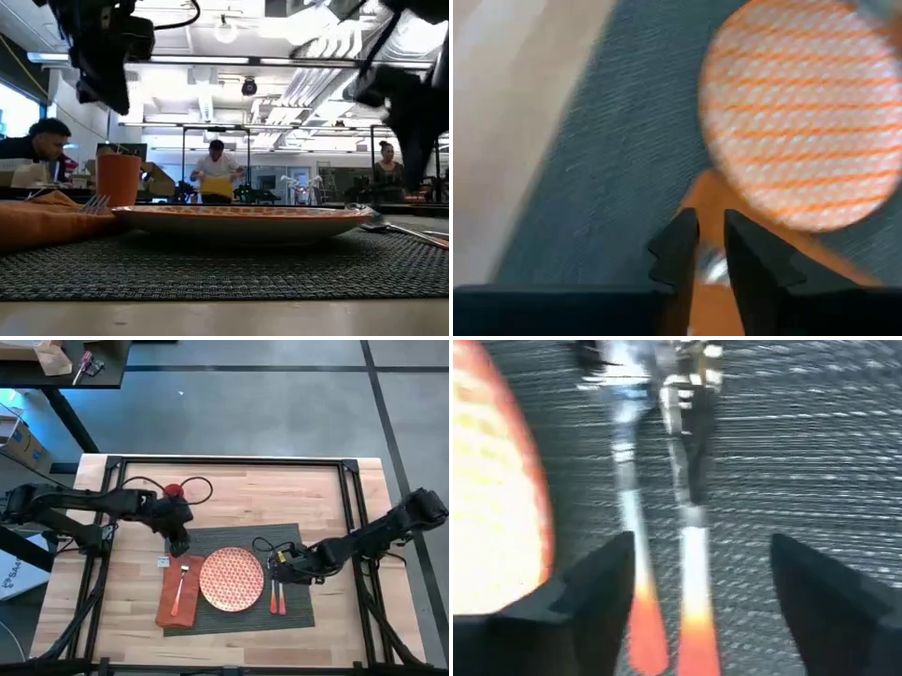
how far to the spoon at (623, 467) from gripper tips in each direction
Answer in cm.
The fingertips need to go 3.3 cm to the left, 1.3 cm up and 4.8 cm forward.

